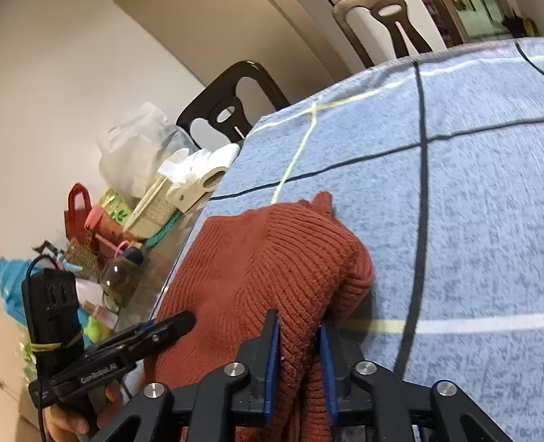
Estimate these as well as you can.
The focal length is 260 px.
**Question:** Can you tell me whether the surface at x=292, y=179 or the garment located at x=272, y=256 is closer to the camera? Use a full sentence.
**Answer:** In this photo, of the surface at x=292, y=179 and the garment located at x=272, y=256, the one closer to the camera is the garment located at x=272, y=256.

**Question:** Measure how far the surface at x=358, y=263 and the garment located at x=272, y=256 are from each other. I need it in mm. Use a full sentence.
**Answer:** The distance from the surface at x=358, y=263 to the garment located at x=272, y=256 is 51 millimetres.

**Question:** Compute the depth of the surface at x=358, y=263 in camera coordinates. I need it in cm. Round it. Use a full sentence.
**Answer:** Measured from the camera, the surface at x=358, y=263 is 13 centimetres away.

